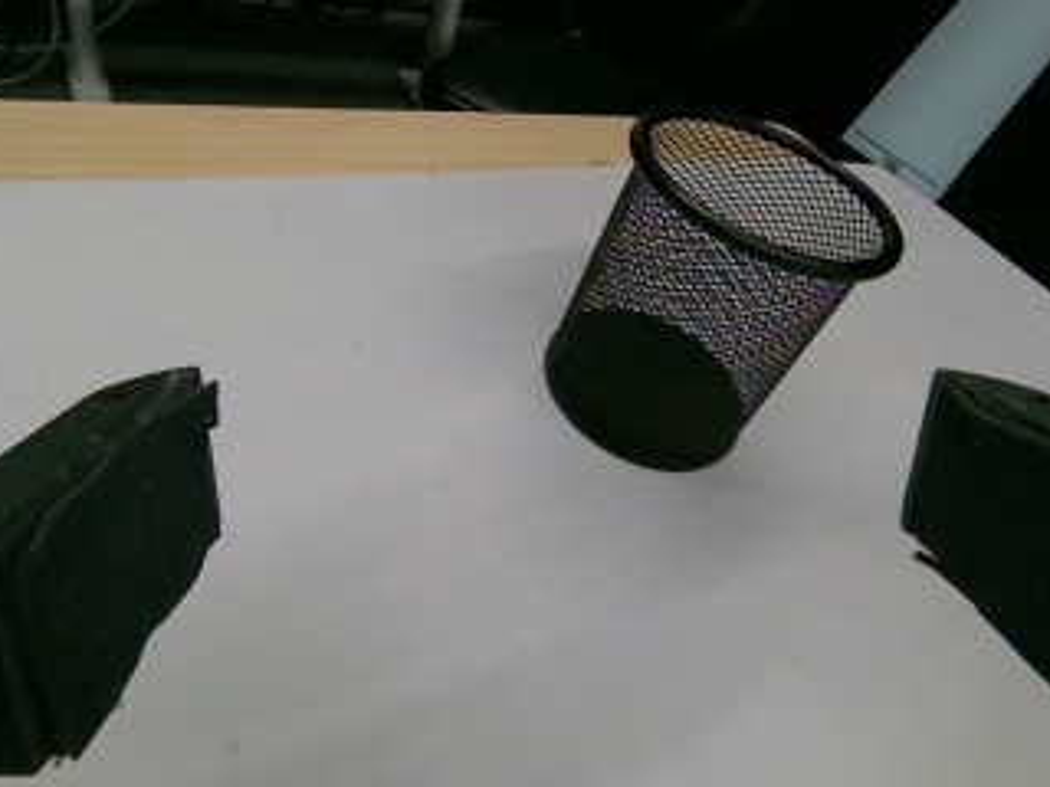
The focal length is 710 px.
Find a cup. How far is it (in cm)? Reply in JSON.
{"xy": [713, 309], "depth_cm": 21.1}
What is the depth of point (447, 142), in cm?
42.5
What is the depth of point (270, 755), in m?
0.16
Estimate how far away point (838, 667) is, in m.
0.23
